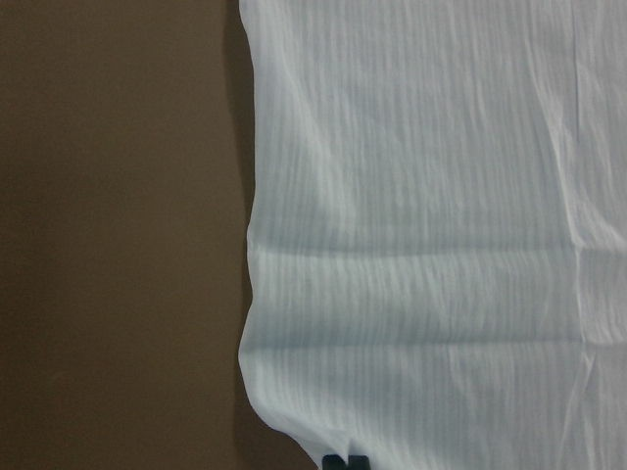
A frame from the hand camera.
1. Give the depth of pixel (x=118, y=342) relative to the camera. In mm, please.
Approximately 185 mm
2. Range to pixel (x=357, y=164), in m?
Approximately 0.210 m
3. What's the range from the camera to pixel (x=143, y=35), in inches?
Approximately 8.4 in
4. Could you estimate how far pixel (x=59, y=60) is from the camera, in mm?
Approximately 206 mm
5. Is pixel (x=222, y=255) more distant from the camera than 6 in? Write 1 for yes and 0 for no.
1
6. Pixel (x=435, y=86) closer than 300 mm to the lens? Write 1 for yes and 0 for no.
1
